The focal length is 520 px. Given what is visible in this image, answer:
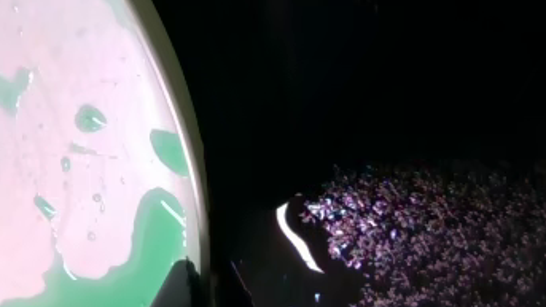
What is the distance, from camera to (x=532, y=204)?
91 mm

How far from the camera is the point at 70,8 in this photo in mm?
91

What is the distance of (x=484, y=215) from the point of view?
9.3 cm

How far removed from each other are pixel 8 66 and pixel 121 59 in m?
0.03

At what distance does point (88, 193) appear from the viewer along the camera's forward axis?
11.0 centimetres

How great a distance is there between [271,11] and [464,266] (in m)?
0.06

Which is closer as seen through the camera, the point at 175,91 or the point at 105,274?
the point at 175,91

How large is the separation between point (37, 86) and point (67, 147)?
0.01 m

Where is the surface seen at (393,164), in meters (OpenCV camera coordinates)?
(0.020, 0.002, 0.093)

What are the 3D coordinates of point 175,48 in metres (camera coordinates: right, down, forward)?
(-0.018, -0.019, 0.093)

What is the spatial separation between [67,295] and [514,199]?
0.10m

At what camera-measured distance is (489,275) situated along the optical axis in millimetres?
99

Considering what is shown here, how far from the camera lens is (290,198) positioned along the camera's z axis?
101 millimetres

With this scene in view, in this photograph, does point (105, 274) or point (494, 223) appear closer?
point (494, 223)

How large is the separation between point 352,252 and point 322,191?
0.046ft

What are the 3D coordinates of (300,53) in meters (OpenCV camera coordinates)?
(0.004, -0.017, 0.088)

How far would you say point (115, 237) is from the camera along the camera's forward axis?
0.371 ft

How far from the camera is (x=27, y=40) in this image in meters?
0.10

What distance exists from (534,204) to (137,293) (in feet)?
0.27

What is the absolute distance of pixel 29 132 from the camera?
10.7 cm
